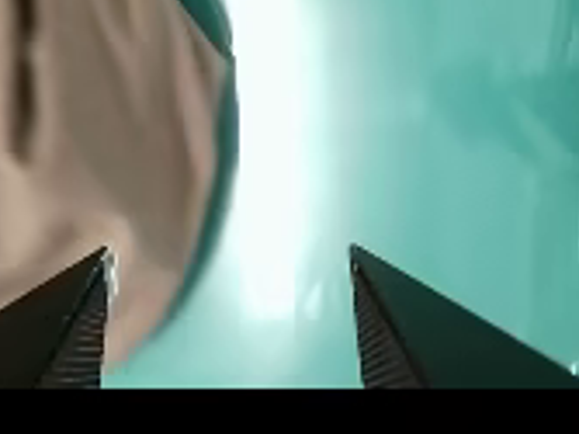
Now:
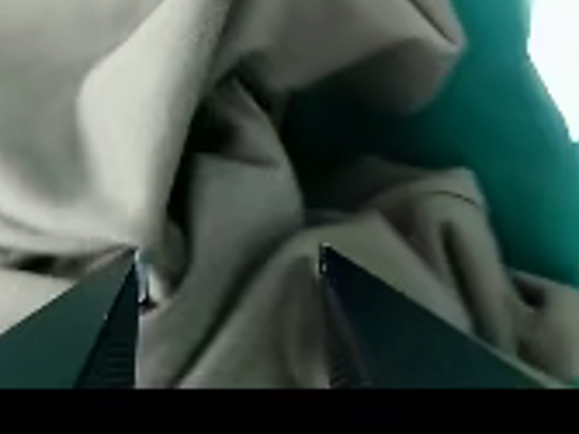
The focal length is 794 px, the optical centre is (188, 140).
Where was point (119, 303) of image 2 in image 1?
on the gripper
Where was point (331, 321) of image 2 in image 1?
on the gripper
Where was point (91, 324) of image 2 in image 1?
on the gripper
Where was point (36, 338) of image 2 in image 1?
on the gripper
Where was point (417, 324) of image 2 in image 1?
on the gripper
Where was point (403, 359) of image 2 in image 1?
on the gripper
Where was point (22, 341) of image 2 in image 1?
on the gripper
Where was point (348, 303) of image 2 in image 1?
on the gripper
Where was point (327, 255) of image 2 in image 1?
on the gripper
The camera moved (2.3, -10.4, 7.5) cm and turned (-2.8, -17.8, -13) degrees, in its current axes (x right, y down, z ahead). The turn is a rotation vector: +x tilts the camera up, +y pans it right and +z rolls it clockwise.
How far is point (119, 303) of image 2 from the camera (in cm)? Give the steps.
Same point in image 1: it moves with the camera, so can't triangulate
Depth by eye ≈ 14.2 cm
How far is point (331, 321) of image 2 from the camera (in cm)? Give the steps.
Same point in image 1: it moves with the camera, so can't triangulate
Depth by eye ≈ 15.0 cm
